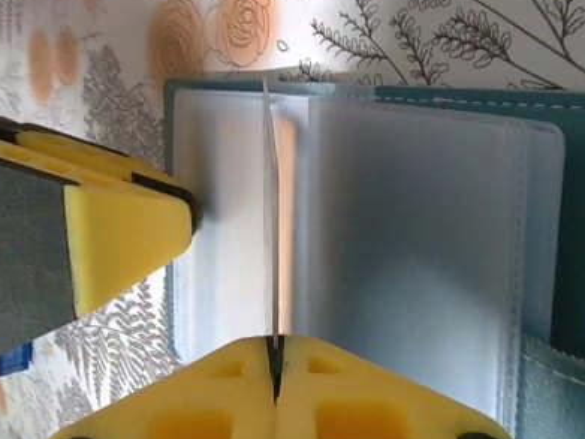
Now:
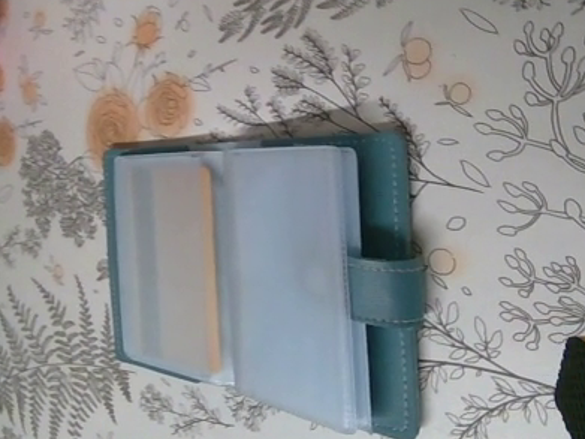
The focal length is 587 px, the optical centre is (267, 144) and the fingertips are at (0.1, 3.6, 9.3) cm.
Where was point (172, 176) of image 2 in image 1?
[240, 126]
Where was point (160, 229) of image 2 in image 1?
[222, 202]
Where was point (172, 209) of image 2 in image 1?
[238, 176]
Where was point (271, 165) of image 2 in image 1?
[392, 135]
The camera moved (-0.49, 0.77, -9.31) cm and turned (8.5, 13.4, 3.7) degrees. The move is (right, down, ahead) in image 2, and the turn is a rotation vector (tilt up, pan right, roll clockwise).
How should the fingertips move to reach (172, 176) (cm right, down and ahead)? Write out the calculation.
Match in image 1: (240, 126)
Lens distortion: small
With the camera's turn undone = (240, 126) rotated by (-8.5, -13.4, -3.7) degrees = (99, 221)
Shift in x = 99 - 172 = -73 px
Pixels from centre = 99 - 267 = -168 px
Depth = (focal length × move right - pixels from centre × move ahead) / shift = (587 × (-0.49) - (-168) × (-9.31)) / (-73) = (-287.63 - 1564.08) / (-73) = -1851.71 / (-73) = 25.4 cm
Right of the camera = (x - centre x) × depth / focal length = (172 - 267) × 25.4 / 587 = -4.1 cm
Down from the camera = (y - centre y) × depth / focal length = (176 - 144) × 25.4 / 587 = 1.4 cm
From the fingertips = (right, down, depth) - fingertips = (-4.1, 1.4, 25.4) - (0.1, 3.6, 9.3) = (-4.2, -2.2, 16.1) cm
If I closed now, would that point be between the fingertips? no
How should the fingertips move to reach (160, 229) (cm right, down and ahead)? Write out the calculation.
Match in image 1: (222, 202)
Lens distortion: small
With the camera's turn undone = (222, 202) rotated by (-8.5, -13.4, -3.7) degrees = (82, 305)
Shift in x = 82 - 160 = -78 px
Pixels from centre = 82 - 267 = -185 px
Depth = (focal length × move right - pixels from centre × move ahead) / shift = (587 × (-0.49) - (-185) × (-9.31)) / (-78) = (-287.63 - 1722.35) / (-78) = -2009.98 / (-78) = 25.8 cm
Right of the camera = (x - centre x) × depth / focal length = (160 - 267) × 25.8 / 587 = -4.7 cm
Down from the camera = (y - centre y) × depth / focal length = (229 - 144) × 25.8 / 587 = 3.7 cm
From the fingertips = (right, down, depth) - fingertips = (-4.7, 3.7, 25.8) - (0.1, 3.6, 9.3) = (-4.8, 0.1, 16.5) cm
If I closed now, would that point be between the fingertips? no
